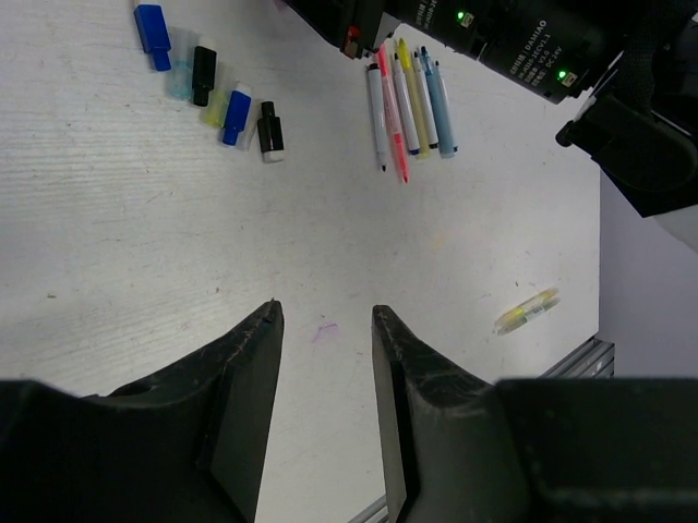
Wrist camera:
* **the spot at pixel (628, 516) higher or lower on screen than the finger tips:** Lower
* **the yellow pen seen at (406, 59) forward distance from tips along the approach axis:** 29.7 cm
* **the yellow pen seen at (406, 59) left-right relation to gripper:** Right
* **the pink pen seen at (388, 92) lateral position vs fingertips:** Right: 4.4 cm
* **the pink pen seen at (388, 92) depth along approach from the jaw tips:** 26.4 cm
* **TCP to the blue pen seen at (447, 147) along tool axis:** 27.6 cm
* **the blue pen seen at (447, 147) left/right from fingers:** Right: 10.8 cm
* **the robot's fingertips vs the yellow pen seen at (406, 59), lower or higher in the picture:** Lower
